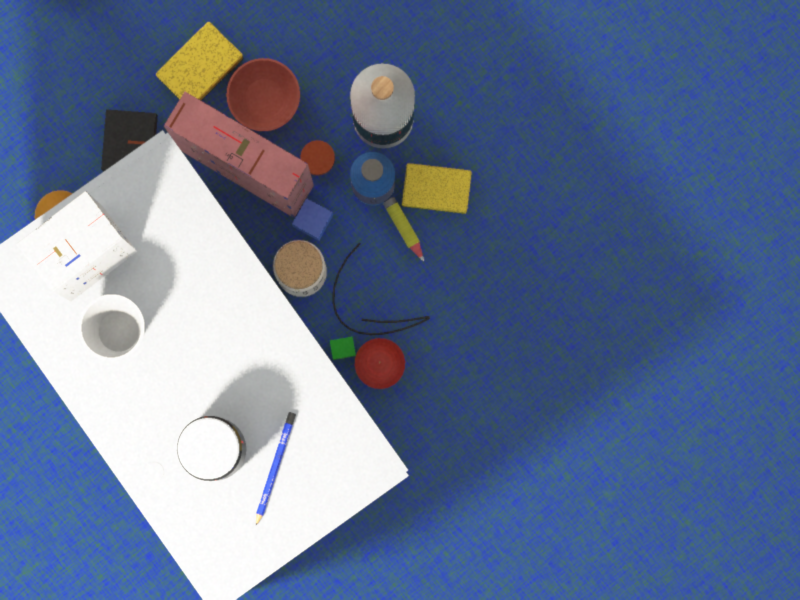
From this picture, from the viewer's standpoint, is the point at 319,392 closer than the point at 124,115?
Yes

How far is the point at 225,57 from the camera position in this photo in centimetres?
388.1

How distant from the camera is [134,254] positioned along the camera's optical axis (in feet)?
10.781

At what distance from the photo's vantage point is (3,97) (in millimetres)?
3906

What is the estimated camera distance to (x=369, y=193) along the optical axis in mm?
3764

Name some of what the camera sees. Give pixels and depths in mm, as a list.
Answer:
- bottle (372, 178): 3716 mm

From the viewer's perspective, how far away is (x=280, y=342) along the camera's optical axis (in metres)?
3.279

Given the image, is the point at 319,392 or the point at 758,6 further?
the point at 758,6

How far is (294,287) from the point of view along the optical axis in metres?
3.756

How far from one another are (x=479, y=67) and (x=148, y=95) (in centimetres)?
48.3

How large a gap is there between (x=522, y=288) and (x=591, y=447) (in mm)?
250

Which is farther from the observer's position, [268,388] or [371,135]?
[371,135]

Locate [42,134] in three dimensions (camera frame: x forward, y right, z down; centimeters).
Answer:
(390.2, -51.9, -24.0)

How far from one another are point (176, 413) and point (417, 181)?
736mm

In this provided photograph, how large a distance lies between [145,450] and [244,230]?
2.265 ft

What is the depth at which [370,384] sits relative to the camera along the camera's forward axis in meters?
3.832

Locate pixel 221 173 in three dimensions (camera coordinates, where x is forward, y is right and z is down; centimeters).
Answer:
(387.1, -25.7, -18.2)

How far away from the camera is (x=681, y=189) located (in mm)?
3899
